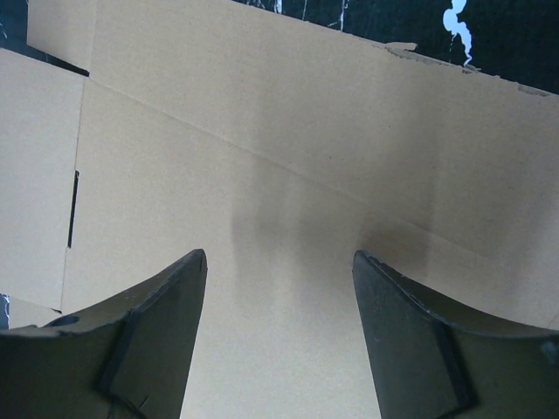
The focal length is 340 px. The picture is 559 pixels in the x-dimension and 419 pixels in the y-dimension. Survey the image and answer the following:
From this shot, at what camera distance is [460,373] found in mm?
61

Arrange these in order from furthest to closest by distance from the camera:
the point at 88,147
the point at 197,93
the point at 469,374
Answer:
the point at 88,147, the point at 197,93, the point at 469,374

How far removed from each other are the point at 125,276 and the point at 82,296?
5.5 centimetres

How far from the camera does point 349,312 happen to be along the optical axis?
0.157m

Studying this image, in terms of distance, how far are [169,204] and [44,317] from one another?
18.4cm

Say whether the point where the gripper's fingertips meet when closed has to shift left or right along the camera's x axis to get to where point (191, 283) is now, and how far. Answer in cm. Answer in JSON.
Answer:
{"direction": "left", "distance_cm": 3.2}

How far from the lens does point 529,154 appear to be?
11.7cm

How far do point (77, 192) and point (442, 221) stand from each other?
221 millimetres

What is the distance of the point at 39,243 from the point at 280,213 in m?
0.210

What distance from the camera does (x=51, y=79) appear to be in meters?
0.216

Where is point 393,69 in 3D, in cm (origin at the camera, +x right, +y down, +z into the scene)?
(4.2, -5.5, 13.0)

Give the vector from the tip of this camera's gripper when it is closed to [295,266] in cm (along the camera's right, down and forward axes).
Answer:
(0.8, 0.6, 1.4)

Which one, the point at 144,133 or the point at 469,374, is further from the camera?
the point at 144,133

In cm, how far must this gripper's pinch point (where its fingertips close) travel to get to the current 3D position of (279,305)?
3.5

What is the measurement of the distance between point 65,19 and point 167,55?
0.265ft

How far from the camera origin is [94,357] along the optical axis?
0.203 ft

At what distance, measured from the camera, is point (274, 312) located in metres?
0.174

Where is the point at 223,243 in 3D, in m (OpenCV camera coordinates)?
(-0.031, 0.016, 0.180)

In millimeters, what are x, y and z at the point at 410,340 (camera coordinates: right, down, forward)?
(31, 31, 84)

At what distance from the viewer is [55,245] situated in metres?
0.251

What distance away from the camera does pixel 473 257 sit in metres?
0.131

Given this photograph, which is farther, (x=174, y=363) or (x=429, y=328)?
(x=174, y=363)

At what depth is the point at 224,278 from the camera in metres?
0.183

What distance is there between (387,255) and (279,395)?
10.2 cm

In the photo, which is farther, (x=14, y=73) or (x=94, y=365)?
(x=14, y=73)

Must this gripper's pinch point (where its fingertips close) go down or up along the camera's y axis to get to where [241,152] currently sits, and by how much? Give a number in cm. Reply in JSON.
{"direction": "up", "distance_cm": 4.9}

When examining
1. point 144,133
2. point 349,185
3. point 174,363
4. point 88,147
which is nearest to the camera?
point 174,363
